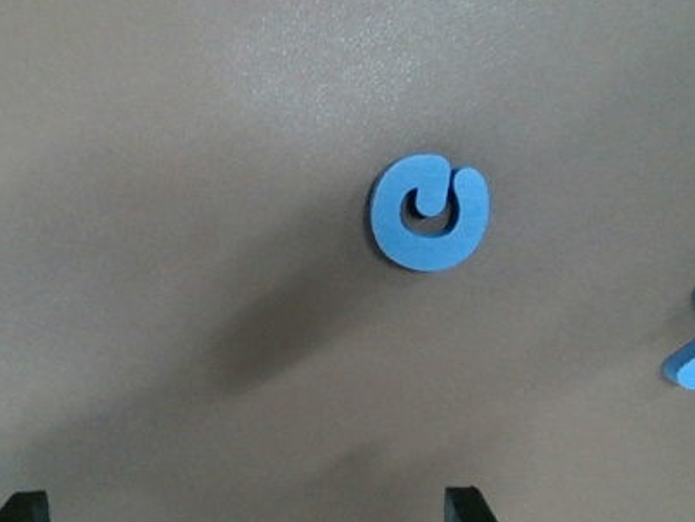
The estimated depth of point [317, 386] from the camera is 19.4cm.
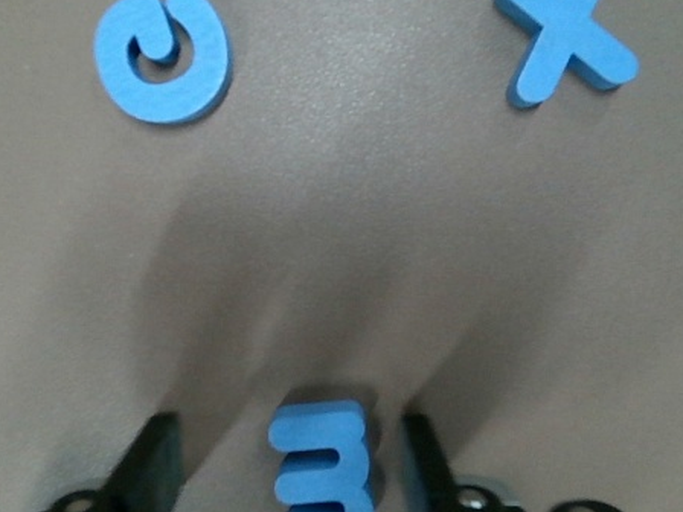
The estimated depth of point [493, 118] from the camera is 14.3cm.
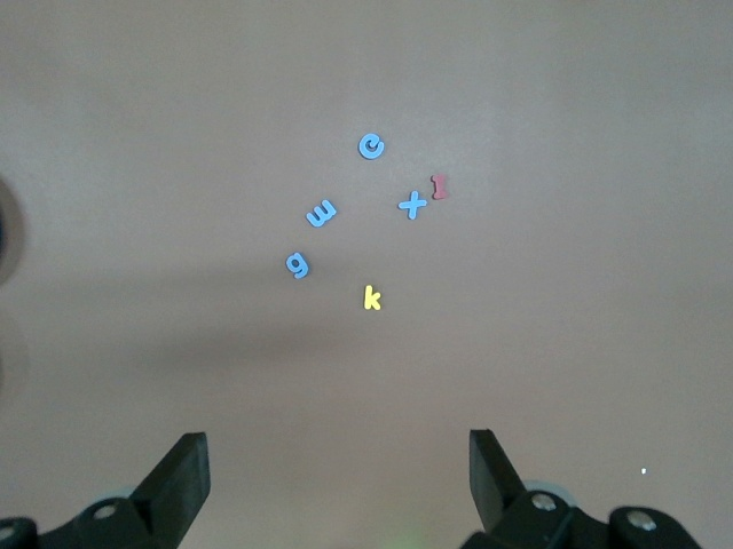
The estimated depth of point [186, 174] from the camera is 58.4cm.
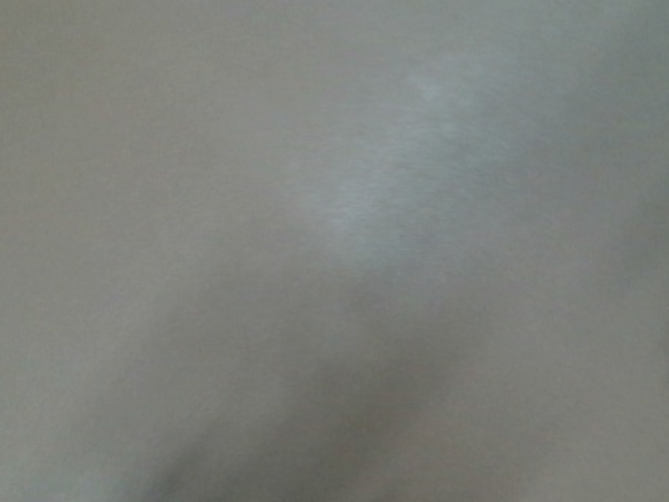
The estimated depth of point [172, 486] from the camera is 25.7cm.
